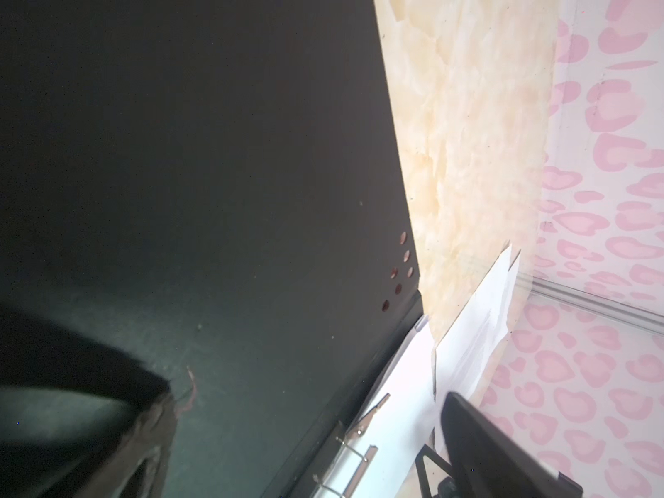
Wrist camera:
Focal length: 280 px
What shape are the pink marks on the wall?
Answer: Most of the pink marks are heart-shaped.
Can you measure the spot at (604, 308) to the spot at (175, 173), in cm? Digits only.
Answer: 97
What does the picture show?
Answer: A large dark panel with a few small holes stands on a light, marbled surface beside some white papers, with a pink-patterned wall behind and dark gripper parts at the edge.
